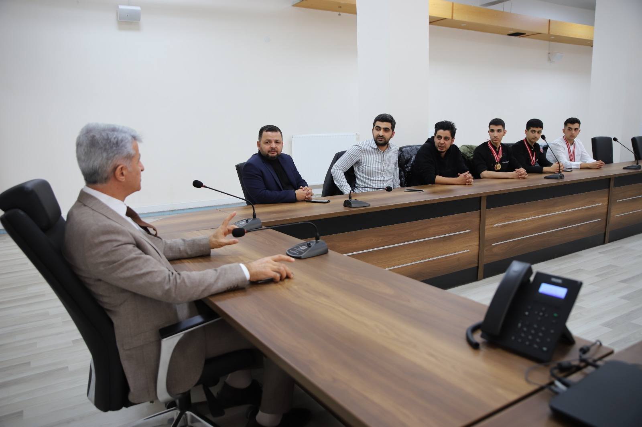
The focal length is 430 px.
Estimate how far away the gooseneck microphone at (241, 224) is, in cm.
236.9
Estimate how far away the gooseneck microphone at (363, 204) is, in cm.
287.5
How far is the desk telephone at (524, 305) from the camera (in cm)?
99.1
